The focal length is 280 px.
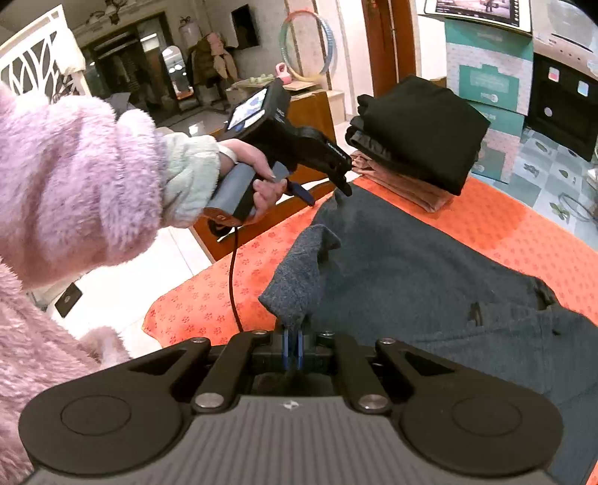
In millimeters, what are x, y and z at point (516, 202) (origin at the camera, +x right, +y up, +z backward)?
(403, 94, -377)

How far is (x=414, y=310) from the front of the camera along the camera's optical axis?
0.29 meters

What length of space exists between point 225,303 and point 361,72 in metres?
2.80

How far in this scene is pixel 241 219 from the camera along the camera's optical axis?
26.4cm

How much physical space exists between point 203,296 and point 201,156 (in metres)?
0.20

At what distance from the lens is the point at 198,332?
0.32 m

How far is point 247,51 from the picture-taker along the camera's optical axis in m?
3.16

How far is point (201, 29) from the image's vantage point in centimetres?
340.5

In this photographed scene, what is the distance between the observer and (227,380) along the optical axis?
0.210 feet

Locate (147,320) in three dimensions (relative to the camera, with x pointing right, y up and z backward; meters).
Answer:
(-0.216, -0.098, -0.362)

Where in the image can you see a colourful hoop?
(309, 46)

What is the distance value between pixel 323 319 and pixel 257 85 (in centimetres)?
345.3

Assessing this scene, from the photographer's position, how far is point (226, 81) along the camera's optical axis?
363.7cm

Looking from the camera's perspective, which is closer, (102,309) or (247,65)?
(102,309)

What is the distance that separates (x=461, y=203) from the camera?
399 millimetres

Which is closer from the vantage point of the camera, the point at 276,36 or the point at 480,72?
the point at 480,72

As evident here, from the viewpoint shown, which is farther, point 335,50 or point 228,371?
point 335,50

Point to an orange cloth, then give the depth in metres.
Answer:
(515,231), 0.336 metres

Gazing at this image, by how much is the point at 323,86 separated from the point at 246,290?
2906mm
